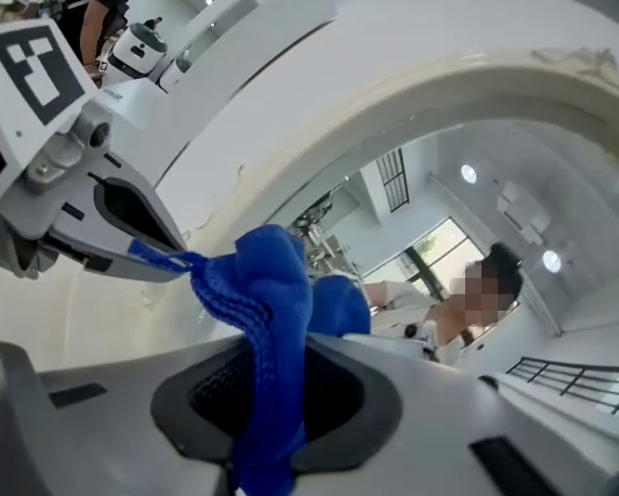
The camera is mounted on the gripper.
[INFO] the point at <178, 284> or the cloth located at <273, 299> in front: The cloth located at <273, 299>.
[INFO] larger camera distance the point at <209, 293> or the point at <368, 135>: The point at <368, 135>.
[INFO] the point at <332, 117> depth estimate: 170 mm.
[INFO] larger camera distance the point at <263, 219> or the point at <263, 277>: The point at <263, 219>.
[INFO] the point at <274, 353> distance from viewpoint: 80 mm.
